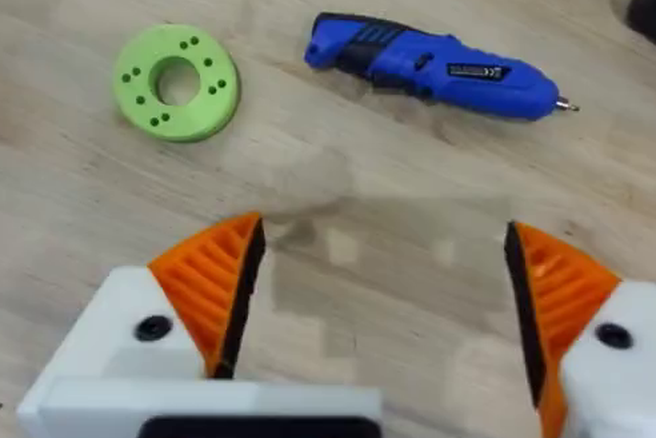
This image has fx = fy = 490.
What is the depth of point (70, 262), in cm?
37.2
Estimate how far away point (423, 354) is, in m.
0.405
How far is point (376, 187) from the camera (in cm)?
40.5
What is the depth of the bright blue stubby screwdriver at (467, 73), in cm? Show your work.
Real size ≈ 19.8 cm
Endpoints: (312, 38), (559, 94)
Size in pixels = √((559 - 312)² + (94 - 38)²) = 253 px
Depth = focal length · real size / size in pixels = 490 · 19.8 / 253 = 38.3 cm
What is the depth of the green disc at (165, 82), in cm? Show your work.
Real size ≈ 9.0 cm
Endpoints: (114, 82), (238, 82)
Size in pixels = 238 - 114 = 124 px
Depth = focal length · real size / size in pixels = 490 · 9.0 / 124 = 35.6 cm
